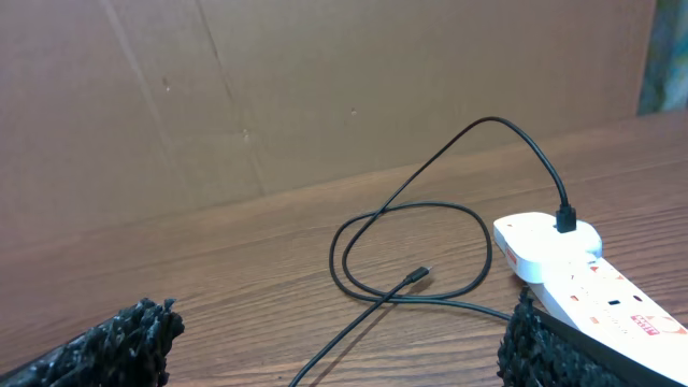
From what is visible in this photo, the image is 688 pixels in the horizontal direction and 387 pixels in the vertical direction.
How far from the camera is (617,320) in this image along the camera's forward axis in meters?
0.243

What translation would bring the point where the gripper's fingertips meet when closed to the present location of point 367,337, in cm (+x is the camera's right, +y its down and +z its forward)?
(2.4, 9.5, 21.7)

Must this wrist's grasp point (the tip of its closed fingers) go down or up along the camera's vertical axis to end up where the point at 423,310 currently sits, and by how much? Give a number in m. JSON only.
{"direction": "down", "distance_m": 0.075}

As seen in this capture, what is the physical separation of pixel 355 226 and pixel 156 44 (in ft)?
1.394

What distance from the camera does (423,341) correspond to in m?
0.295

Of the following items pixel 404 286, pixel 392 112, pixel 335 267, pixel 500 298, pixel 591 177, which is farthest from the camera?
pixel 392 112

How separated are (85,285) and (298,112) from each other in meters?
0.416

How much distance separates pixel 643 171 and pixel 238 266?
0.535 metres

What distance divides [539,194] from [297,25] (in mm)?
423

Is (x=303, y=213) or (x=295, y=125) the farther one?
(x=295, y=125)

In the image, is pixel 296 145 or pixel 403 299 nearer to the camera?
pixel 403 299

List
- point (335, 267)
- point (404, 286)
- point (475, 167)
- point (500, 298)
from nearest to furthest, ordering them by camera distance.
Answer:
point (500, 298) → point (404, 286) → point (335, 267) → point (475, 167)

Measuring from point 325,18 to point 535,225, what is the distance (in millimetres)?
418

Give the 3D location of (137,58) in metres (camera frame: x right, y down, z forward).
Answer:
(-0.328, -0.215, 0.557)

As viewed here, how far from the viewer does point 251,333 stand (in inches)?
13.67

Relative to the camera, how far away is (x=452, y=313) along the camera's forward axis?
0.314m

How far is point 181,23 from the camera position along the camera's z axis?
1.756 feet

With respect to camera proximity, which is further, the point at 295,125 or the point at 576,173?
the point at 295,125

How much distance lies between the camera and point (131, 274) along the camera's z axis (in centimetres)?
50.4

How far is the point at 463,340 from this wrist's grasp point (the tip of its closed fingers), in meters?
0.234

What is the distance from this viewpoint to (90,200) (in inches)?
26.09

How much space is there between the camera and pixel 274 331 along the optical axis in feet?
1.125

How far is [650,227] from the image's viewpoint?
1.150 feet

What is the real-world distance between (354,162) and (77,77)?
481mm

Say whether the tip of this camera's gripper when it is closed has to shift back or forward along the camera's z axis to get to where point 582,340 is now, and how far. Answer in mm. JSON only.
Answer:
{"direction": "back", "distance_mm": 25}

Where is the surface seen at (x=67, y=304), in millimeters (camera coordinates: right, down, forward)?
(-373, 154, 471)

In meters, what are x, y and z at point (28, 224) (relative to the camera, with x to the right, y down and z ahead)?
(-0.620, 0.064, 0.686)
